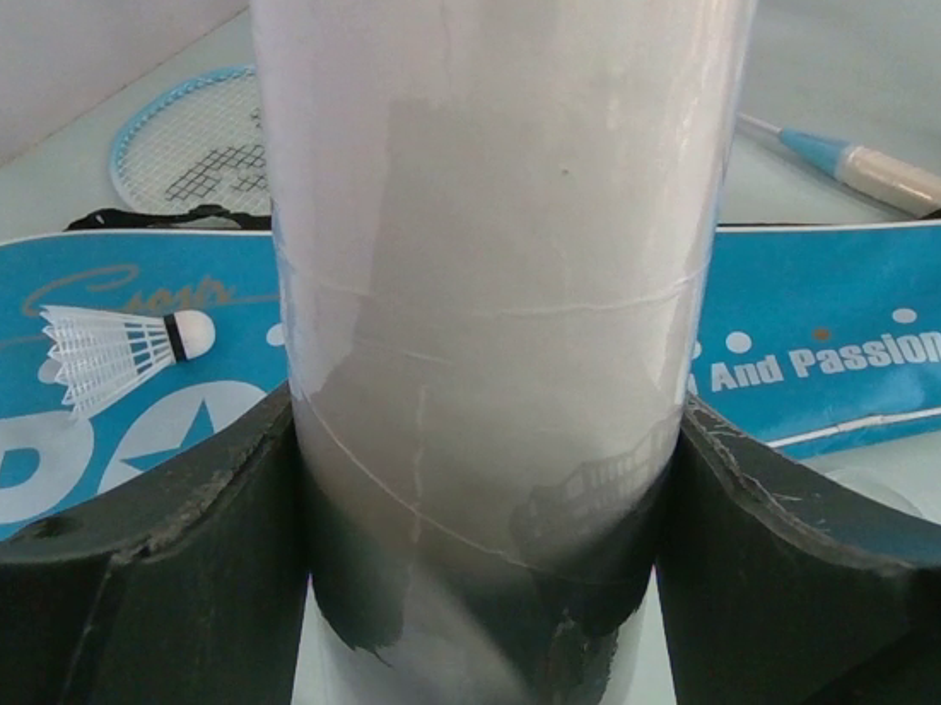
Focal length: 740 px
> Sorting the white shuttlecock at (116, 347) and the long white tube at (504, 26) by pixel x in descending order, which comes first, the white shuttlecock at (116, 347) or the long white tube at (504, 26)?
the long white tube
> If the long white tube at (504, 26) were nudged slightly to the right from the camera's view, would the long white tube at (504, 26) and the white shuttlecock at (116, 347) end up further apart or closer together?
further apart
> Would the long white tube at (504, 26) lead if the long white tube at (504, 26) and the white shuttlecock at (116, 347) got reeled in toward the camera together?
yes
